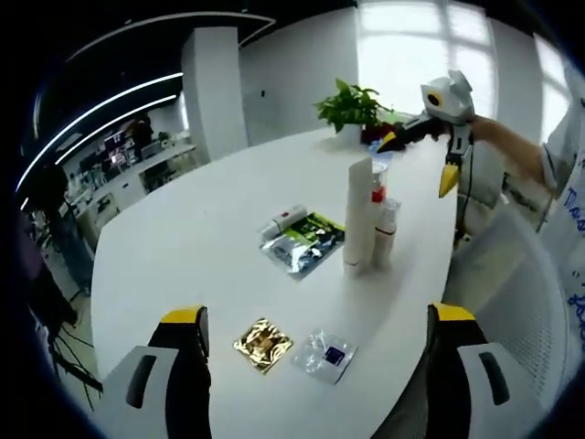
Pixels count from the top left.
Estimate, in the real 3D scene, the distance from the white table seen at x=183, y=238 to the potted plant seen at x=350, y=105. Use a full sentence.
The white table seen at x=183, y=238 and the potted plant seen at x=350, y=105 are 94.9 centimetres apart.

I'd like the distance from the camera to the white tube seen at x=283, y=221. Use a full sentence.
Looking through the camera, the white tube seen at x=283, y=221 is about 40.3 centimetres away.

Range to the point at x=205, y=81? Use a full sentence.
Along the camera's viewing axis, the point at x=205, y=81 is 168.4 centimetres out.

